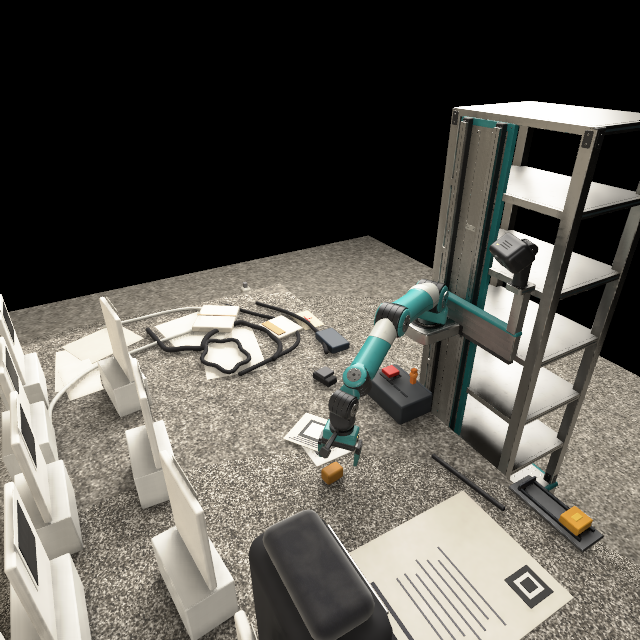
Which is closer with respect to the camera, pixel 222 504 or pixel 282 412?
pixel 222 504

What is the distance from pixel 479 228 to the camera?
1619mm

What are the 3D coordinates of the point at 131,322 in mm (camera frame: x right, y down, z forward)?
(-881, 12, 2251)

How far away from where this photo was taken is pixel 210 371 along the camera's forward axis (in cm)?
191.2

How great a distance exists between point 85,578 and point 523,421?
1.453 m

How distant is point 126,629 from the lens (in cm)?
107.4

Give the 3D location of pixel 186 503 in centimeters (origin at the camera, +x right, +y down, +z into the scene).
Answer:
(-26.0, 35.7, 93.6)

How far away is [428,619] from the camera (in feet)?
3.567

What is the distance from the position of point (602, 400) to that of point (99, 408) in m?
2.731

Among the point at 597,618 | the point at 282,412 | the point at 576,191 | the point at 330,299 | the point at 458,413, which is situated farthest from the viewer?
the point at 330,299

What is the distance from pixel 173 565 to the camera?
107.3 cm

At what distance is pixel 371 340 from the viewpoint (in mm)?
1376

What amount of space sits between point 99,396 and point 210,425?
469mm

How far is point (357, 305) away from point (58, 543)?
9.724ft

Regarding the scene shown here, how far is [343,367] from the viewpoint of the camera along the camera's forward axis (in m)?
1.938

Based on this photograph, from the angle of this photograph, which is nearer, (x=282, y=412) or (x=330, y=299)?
(x=282, y=412)

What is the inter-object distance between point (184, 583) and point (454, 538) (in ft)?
2.244

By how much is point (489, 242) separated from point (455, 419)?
2.617ft

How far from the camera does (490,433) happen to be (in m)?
2.073

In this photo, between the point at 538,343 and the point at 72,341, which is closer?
the point at 538,343

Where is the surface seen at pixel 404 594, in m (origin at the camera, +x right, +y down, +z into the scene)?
(0.199, 0.648, 1.137)

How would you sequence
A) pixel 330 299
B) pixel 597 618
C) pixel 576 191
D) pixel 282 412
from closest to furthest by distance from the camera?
pixel 597 618 < pixel 576 191 < pixel 282 412 < pixel 330 299

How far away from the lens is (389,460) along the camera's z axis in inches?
59.28
